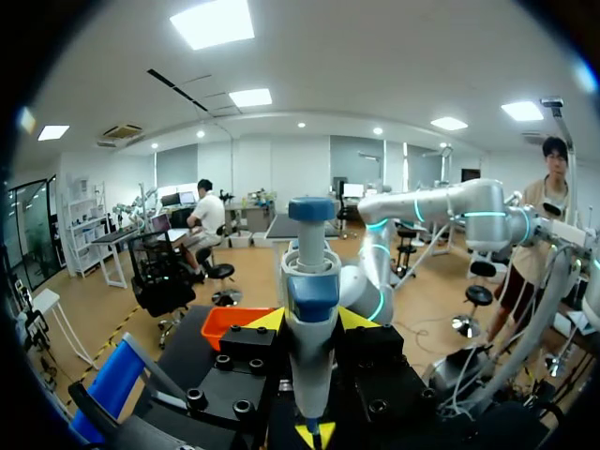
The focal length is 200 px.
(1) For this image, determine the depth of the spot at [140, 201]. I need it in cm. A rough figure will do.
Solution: About 220 centimetres from the camera.
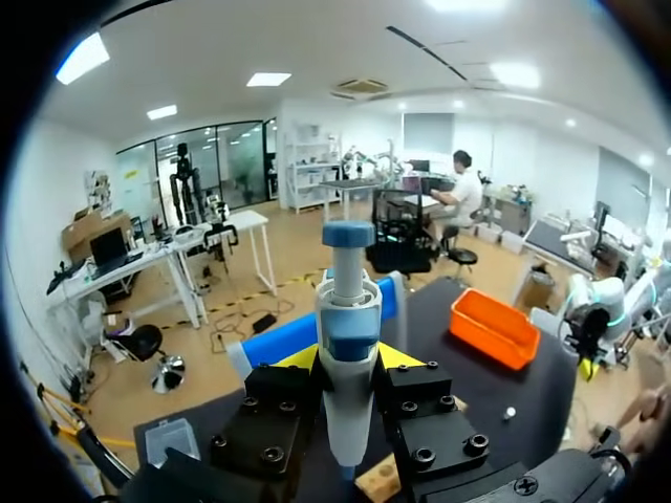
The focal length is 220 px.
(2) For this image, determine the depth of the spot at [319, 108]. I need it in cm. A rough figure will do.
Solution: About 398 centimetres from the camera.
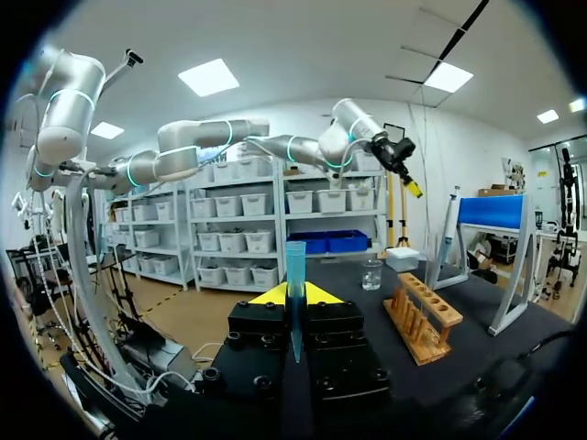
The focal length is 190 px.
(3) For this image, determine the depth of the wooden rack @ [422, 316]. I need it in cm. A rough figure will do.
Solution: About 24 centimetres from the camera.
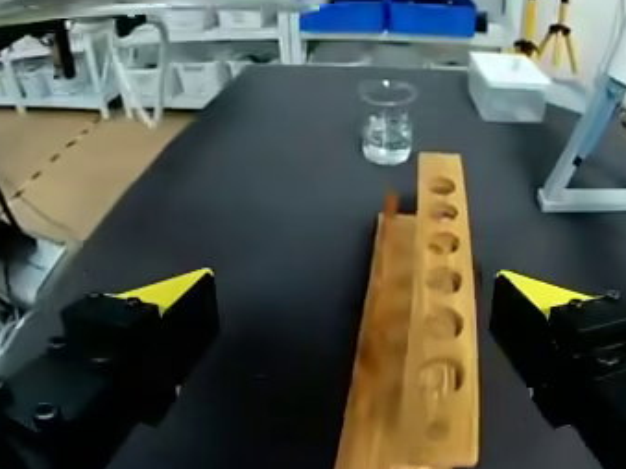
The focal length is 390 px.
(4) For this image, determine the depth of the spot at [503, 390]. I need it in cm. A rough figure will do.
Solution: About 24 centimetres from the camera.
